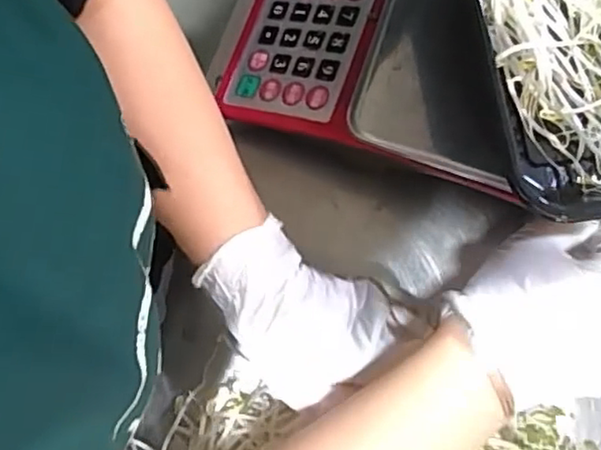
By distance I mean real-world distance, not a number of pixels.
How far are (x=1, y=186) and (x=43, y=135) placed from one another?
24 mm

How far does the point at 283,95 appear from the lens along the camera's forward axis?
366mm

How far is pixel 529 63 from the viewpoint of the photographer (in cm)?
30.4

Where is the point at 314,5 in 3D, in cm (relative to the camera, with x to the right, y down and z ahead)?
(0.9, -13.6, 37.5)

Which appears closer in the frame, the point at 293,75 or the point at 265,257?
the point at 265,257

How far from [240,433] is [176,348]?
7.0 centimetres

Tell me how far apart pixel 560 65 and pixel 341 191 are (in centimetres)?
17.1

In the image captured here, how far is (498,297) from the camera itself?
0.906 feet

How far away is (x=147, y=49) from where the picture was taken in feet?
0.996

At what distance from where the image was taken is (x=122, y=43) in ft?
0.966

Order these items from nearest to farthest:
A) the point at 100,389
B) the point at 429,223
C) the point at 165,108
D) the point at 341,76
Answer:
the point at 100,389 → the point at 165,108 → the point at 341,76 → the point at 429,223

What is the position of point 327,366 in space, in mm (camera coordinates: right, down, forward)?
(14, 71, 328)

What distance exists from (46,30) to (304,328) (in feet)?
0.628

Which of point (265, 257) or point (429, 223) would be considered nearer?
point (265, 257)

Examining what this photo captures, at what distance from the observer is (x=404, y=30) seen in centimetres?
32.2

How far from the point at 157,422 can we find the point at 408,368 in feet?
0.623

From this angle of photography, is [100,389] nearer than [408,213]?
Yes

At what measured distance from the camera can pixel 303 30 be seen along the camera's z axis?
1.219 ft

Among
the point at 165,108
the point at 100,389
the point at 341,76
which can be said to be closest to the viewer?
the point at 100,389

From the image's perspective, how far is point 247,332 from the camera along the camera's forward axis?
0.331 meters

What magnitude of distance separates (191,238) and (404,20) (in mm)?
160

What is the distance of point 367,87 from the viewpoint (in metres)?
0.320

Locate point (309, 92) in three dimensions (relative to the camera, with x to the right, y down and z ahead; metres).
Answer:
(0.005, -0.078, 0.358)
